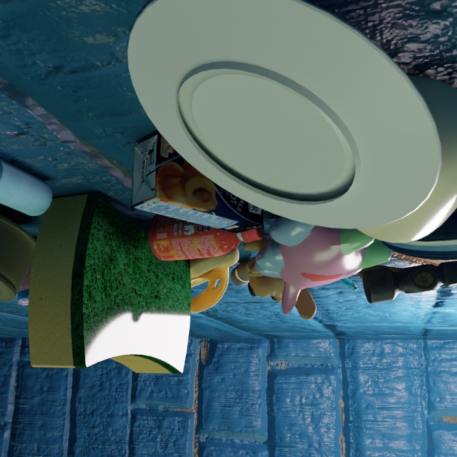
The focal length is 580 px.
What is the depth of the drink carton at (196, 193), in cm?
53.9
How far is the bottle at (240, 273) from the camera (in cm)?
100.5
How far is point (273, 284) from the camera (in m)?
0.803
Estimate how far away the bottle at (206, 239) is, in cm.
70.4
